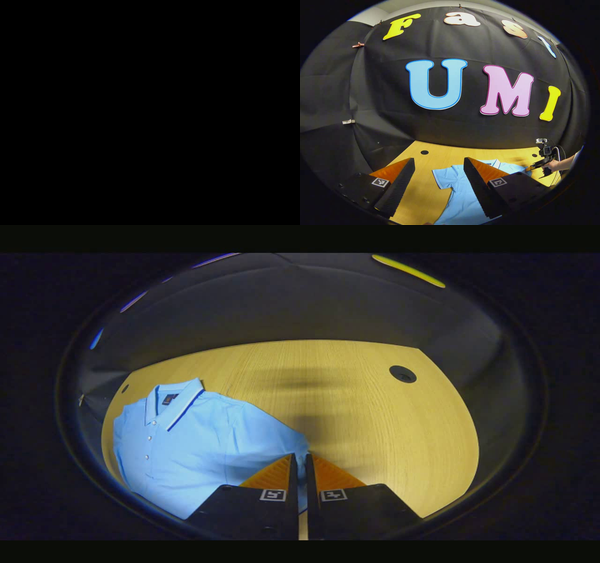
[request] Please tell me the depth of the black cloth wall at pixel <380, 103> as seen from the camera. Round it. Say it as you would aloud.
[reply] fifty-six centimetres
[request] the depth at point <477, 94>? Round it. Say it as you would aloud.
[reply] fifty centimetres
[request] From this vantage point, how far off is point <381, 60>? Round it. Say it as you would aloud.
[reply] forty-six centimetres
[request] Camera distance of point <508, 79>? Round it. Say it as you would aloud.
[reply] forty-five centimetres
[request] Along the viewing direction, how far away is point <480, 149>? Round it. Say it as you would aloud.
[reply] sixty-five centimetres
